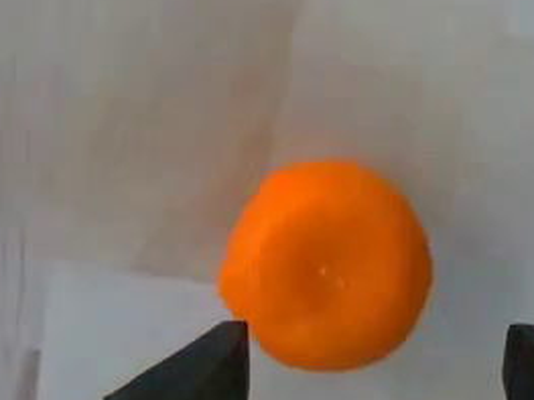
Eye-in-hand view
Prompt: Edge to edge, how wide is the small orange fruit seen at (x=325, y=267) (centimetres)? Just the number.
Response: 4.4

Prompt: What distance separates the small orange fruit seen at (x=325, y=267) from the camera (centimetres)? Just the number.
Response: 13.3

